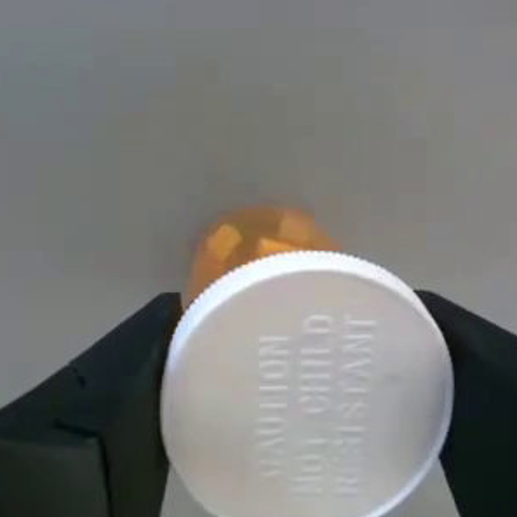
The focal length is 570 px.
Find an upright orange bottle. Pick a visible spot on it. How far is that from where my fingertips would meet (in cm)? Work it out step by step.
Where the fingertips would meet: pixel (312, 326), depth ≈ 10.9 cm
Upright orange bottle: pixel (307, 390), depth ≈ 8.0 cm
Ahead = object depth - fingertip depth = 8.0 - 10.9 = -2.9 cm
Right of the fingertips ≈ -0.4 cm
Down from the fingertips ≈ 0.4 cm
Total distance = sqrt(ahead^2 + right^2 + down^2) = sqrt((-2.9)^2 + (-0.4)^2 + 0.4^2) = 3.0 cm
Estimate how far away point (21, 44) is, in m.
0.136
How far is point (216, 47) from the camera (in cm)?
13.6
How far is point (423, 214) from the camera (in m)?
0.147
